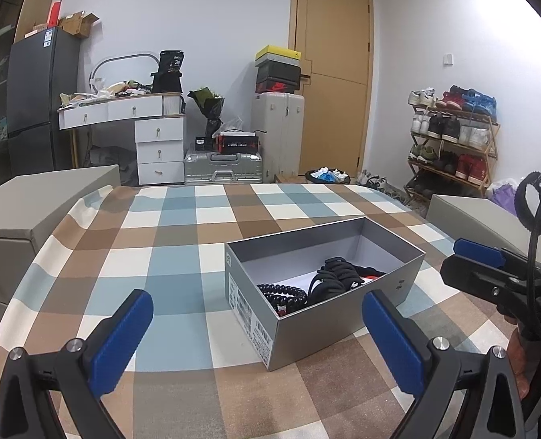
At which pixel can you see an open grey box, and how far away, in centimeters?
(319,336), 16.9 centimeters

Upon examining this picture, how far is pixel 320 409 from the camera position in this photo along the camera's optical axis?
132mm

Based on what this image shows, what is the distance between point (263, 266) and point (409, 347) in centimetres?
18.5

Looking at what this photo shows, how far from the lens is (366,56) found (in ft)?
6.333

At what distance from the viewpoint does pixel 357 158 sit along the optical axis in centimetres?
238.3

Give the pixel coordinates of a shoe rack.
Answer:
[453, 142]

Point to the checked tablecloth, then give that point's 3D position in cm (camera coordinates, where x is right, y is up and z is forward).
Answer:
(161,270), at (-12.5, -5.9, 26.1)

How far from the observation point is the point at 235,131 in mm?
1447

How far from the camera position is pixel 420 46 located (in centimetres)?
139.5

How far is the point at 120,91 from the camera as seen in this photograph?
130.7cm

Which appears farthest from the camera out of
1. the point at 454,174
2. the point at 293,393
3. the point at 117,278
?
the point at 454,174

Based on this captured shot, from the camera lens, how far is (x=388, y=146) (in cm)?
206.0

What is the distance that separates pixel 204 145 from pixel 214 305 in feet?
4.555

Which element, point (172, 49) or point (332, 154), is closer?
point (172, 49)

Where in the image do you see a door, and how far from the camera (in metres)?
[331,82], 1.995 metres

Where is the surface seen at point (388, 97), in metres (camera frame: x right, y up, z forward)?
(1.130, 1.150, 1.944)

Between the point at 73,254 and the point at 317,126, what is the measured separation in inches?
87.15

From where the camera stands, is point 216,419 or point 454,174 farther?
point 454,174

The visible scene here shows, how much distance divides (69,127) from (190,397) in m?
1.896

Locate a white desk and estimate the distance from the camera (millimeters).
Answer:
(129,110), 1289 millimeters

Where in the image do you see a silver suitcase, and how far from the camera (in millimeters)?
[223,166], 1415 millimeters

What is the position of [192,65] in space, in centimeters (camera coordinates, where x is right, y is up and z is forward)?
(-61.4, 126.1, 165.9)

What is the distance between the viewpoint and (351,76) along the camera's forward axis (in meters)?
2.001
